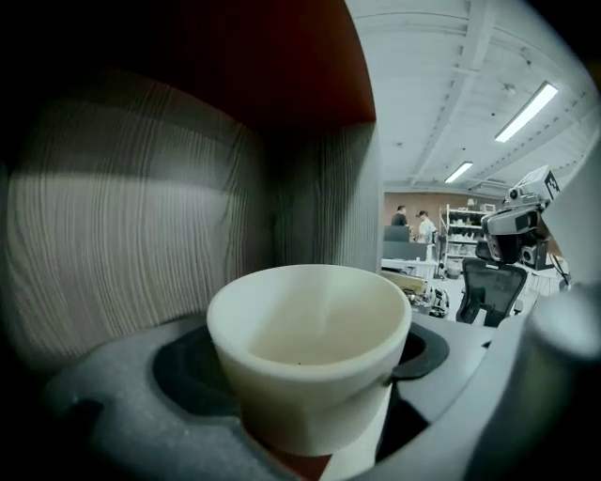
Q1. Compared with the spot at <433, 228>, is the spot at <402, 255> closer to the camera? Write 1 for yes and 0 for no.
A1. 1

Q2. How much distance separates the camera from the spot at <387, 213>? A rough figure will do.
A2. Looks like 4.2 metres.

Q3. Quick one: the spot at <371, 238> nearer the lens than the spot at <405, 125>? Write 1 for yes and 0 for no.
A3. 1

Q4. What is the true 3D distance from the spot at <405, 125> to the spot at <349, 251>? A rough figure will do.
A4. It comes to 2.9 metres.

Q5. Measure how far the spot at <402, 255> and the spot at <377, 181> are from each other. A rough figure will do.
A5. About 2.0 metres apart.

